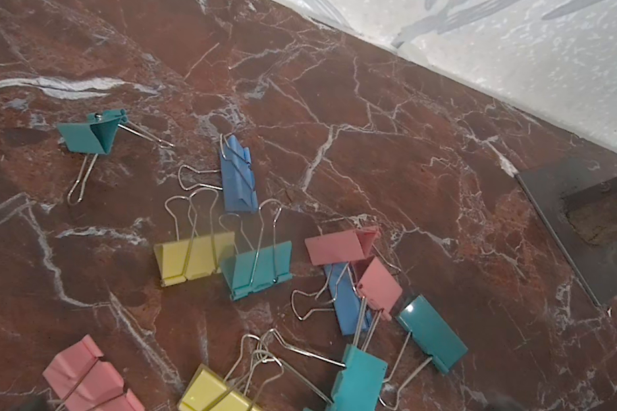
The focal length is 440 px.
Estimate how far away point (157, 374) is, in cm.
26.0
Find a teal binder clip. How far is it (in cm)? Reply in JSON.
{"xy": [429, 328], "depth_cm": 33.5}
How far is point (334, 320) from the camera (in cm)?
32.3
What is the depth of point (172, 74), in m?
0.371
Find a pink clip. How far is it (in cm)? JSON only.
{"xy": [349, 246], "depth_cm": 30.7}
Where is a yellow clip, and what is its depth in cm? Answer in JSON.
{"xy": [213, 404], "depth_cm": 25.0}
